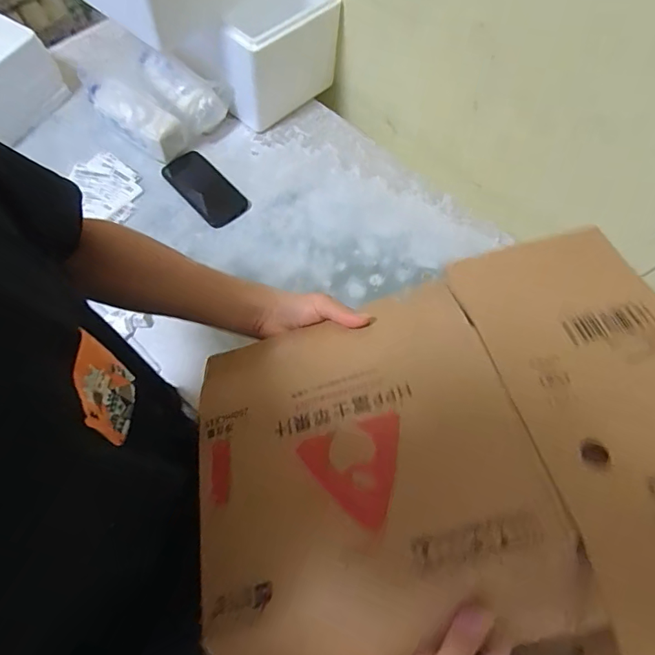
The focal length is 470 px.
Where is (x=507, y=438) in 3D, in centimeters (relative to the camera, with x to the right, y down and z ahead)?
(13.4, 8.3, 35.3)

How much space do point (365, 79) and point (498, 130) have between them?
0.286 m

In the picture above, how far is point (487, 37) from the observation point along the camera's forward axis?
2.586 ft

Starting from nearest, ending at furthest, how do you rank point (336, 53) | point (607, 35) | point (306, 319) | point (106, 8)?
point (306, 319) → point (607, 35) → point (106, 8) → point (336, 53)

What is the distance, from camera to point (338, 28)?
3.025 feet

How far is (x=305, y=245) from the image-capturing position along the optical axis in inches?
33.42

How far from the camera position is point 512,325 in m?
0.414

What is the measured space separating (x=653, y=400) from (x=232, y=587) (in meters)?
0.345

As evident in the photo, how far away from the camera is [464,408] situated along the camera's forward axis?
37.8cm

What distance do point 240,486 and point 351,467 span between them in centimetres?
9.8

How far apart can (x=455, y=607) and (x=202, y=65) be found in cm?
90.2

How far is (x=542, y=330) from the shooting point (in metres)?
0.405

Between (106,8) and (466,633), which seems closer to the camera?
(466,633)

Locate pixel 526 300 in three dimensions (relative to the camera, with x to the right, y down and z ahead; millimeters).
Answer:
(179, -25, 427)

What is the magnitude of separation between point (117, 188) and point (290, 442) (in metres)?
0.667

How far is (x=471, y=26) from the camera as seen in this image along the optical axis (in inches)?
30.92

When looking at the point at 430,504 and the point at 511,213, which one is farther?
the point at 511,213

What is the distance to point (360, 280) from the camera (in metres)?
0.805

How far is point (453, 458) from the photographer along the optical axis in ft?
1.184

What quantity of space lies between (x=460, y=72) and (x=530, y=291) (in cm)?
60.3

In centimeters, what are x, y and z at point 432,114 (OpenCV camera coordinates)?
(20.6, -42.0, 93.2)

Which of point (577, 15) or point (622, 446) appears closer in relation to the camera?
point (622, 446)

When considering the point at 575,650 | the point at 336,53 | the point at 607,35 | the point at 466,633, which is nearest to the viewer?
the point at 466,633
